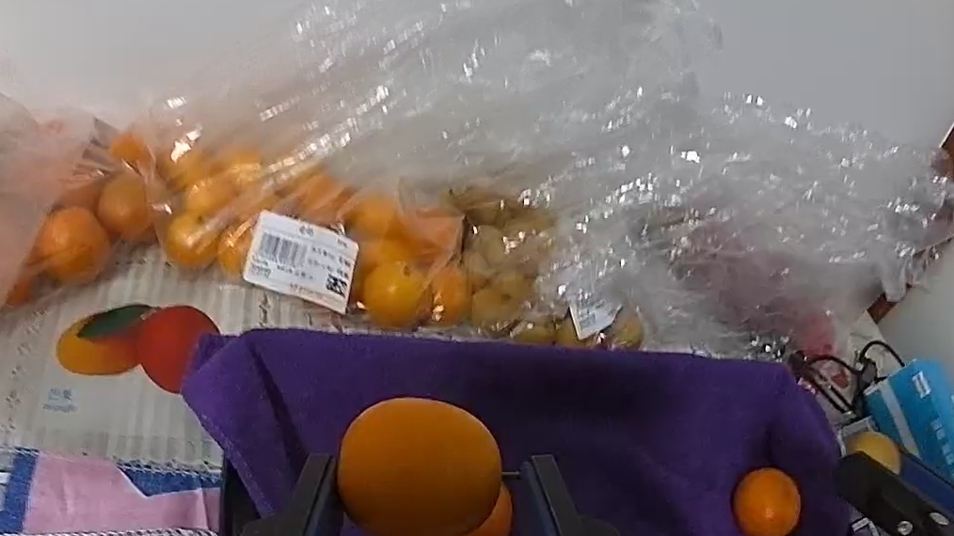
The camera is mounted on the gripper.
required jaw opening for the white barcode label - 0.04 meters.
lens-to-purple cloth distance - 0.29 meters.
depth reading for the white barcode label - 0.28 meters.
